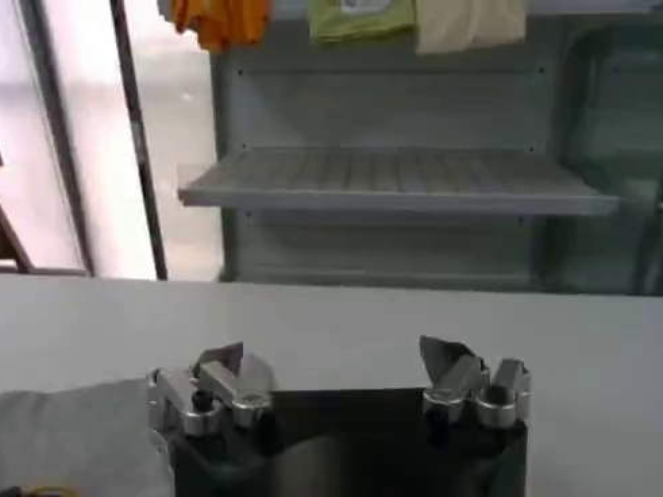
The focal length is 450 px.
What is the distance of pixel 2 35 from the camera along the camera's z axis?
1.50m

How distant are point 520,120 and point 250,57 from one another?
74.0cm

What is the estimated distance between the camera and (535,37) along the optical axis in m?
1.12

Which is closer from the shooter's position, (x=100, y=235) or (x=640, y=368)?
(x=640, y=368)

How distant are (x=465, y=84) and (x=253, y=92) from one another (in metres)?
0.57

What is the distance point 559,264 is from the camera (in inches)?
49.85

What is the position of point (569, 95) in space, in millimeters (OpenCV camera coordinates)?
(598, -386, 1137)

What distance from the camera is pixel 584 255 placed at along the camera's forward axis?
1131 millimetres

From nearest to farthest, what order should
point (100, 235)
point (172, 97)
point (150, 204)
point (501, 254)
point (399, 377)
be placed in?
point (399, 377) → point (150, 204) → point (501, 254) → point (172, 97) → point (100, 235)

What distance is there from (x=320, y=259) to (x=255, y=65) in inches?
22.48

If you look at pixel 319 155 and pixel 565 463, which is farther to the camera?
pixel 319 155

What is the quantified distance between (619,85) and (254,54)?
2.817 feet

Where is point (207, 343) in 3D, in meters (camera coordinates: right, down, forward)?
(-0.096, 0.073, 0.342)

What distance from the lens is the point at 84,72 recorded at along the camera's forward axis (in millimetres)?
1504

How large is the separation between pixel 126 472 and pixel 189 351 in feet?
0.35

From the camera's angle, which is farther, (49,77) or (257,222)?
(49,77)

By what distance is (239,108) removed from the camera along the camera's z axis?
1.25 meters

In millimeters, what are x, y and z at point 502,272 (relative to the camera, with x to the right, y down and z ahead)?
(501, 69, 1314)

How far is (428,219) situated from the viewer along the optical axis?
4.171 ft

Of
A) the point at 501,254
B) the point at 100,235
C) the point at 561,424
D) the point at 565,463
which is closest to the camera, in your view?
the point at 565,463

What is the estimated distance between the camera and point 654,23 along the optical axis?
0.81m

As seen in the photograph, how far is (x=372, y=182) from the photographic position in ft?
3.23

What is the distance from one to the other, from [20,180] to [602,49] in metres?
1.94
